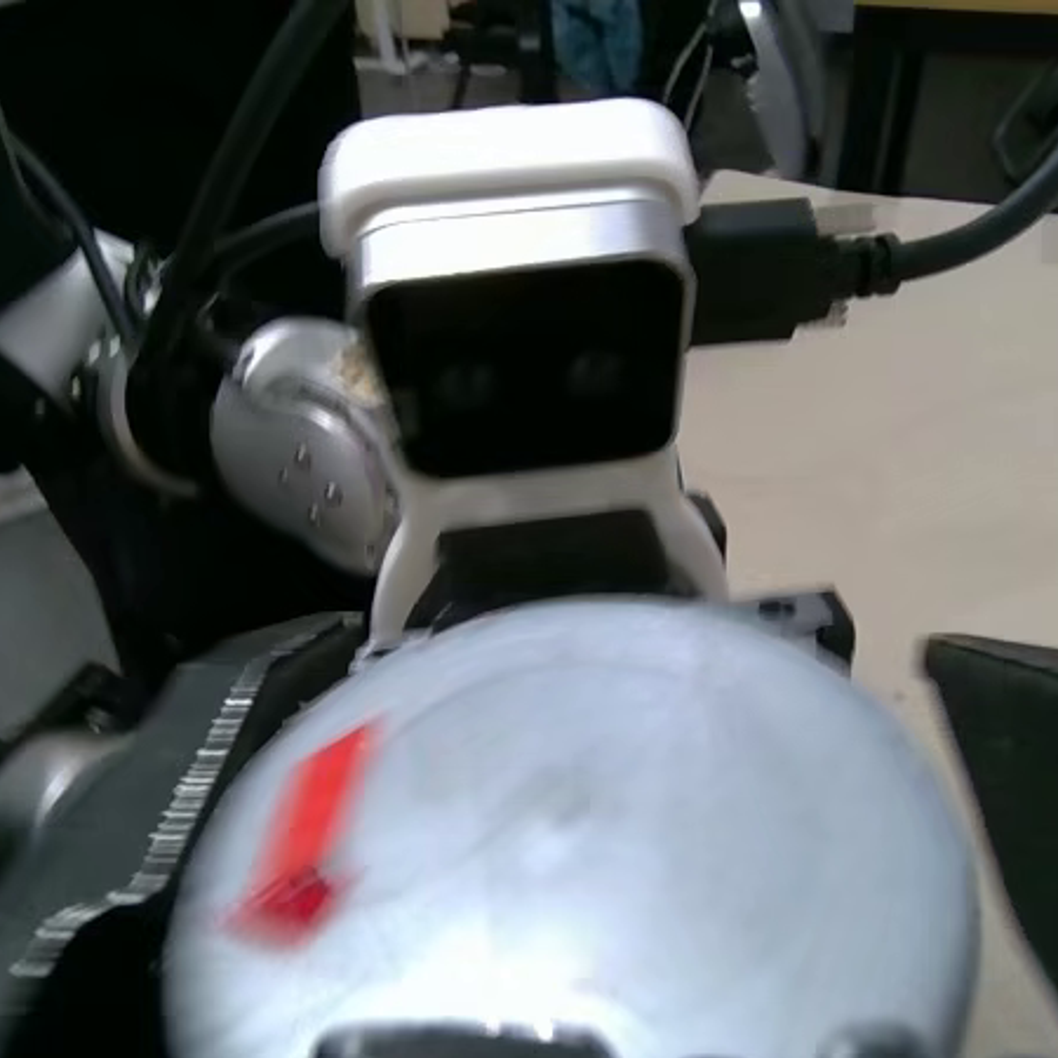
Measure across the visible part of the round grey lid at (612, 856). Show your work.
Physical size ~ 5.8 cm
Edge pixels: (185, 876), (967, 840)
Size in the image = sqrt((967 - 185)**2 + (876 - 840)**2) = 783 px
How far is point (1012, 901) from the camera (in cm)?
8.3
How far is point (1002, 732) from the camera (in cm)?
8.6
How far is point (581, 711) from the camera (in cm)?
7.1
